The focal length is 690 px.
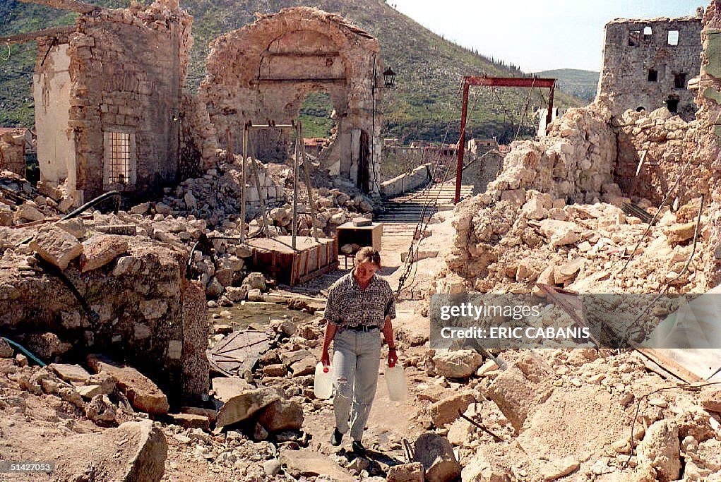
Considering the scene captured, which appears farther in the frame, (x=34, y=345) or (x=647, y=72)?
(x=647, y=72)

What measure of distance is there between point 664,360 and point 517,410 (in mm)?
1086

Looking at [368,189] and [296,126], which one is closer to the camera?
[296,126]

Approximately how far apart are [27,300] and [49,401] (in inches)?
43.8

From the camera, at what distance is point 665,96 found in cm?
3111

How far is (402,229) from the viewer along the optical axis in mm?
17516

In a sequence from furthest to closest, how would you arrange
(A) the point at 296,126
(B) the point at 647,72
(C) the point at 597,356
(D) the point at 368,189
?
1. (B) the point at 647,72
2. (D) the point at 368,189
3. (A) the point at 296,126
4. (C) the point at 597,356

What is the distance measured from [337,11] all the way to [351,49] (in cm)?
4380

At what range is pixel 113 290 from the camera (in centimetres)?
530

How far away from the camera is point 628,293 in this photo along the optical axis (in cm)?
591

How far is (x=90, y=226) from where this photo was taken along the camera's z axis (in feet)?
22.0

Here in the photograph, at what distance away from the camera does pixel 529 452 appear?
462 cm

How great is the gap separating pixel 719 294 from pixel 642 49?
28.7m

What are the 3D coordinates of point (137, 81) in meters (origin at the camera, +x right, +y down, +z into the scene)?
(-4.70, -3.36, 14.49)

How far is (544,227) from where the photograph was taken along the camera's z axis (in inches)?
313

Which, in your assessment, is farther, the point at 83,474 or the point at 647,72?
the point at 647,72

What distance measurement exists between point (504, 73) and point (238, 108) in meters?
41.6

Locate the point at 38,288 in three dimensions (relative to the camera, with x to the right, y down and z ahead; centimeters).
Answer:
(-231, 34, 493)

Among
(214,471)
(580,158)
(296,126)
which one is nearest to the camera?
(214,471)

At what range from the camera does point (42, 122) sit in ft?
51.1

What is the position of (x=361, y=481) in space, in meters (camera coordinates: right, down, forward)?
(0.00, 1.62, 4.62)

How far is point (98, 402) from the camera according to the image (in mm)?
4258

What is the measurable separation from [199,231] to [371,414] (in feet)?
23.2
